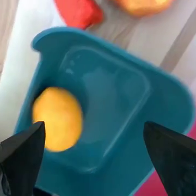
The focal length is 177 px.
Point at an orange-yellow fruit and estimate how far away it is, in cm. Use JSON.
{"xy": [57, 119], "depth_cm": 18.7}
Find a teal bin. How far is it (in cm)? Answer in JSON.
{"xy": [164, 103], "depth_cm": 18.0}
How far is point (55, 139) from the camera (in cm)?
19.2
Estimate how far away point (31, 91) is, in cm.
18.2
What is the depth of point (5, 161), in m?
0.061
